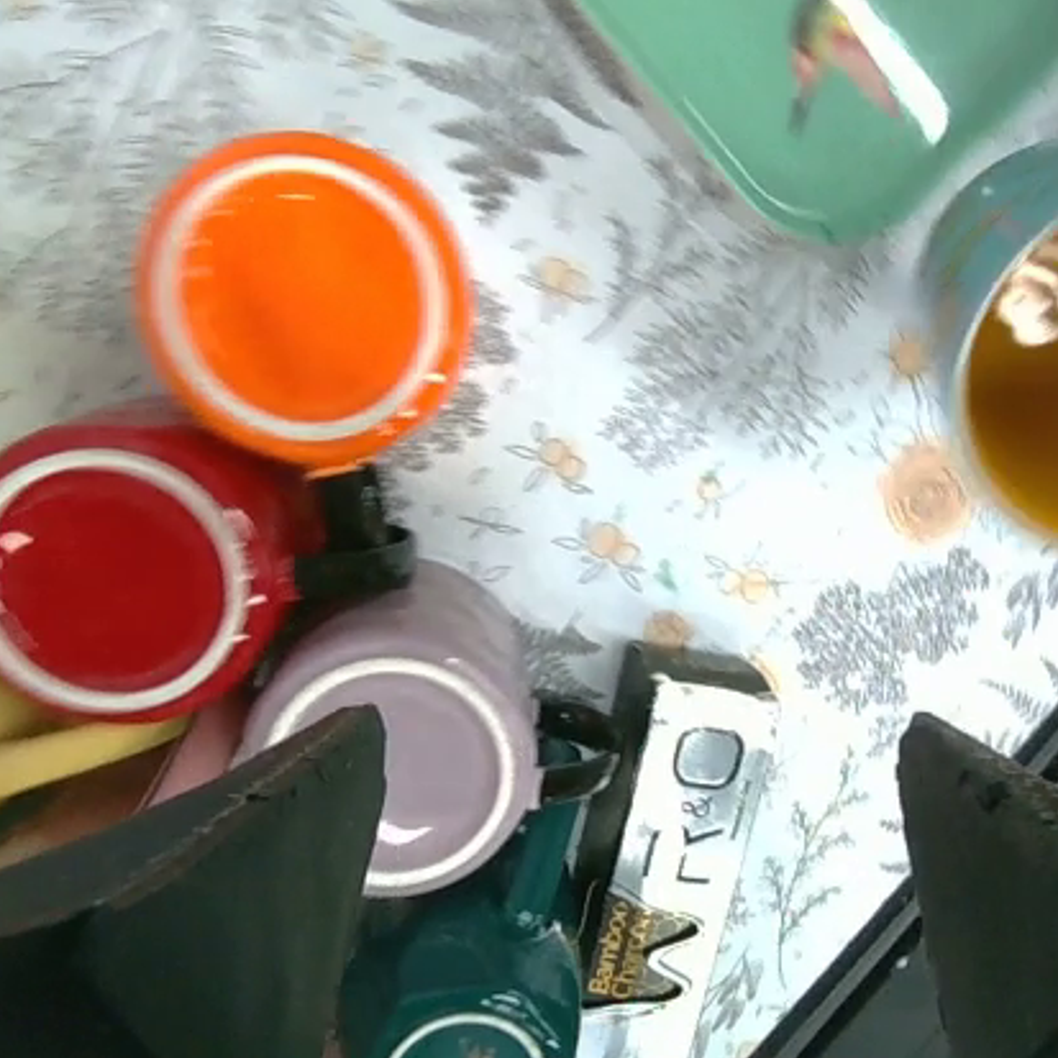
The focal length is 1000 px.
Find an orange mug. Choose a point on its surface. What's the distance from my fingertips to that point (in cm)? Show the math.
Where the fingertips would meet: at (633, 728), depth ≈ 14.9 cm
Orange mug: at (303, 301), depth ≈ 25.4 cm
Ahead = object depth - fingertip depth = 25.4 - 14.9 = 10.5 cm
Right of the fingertips ≈ -8.6 cm
Down from the fingertips ≈ -9.5 cm
Distance = √(ahead² + right² + down²) = √(10.5² + (-8.6)² + (-9.5)²) = 16.6 cm
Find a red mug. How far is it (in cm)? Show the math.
Pixel: (126, 552)
Edges: (45, 702), (196, 428)
Size in pixels = √((196 - 45)² + (702 - 428)²) = 313 px
Physical size ≈ 8.2 cm
Distance from the camera = focal length × physical size / size in pixels = 1000 × 8.2 / 313 = 26.2 cm
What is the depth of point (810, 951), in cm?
42.8
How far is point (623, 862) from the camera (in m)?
0.354
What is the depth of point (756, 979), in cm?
42.6
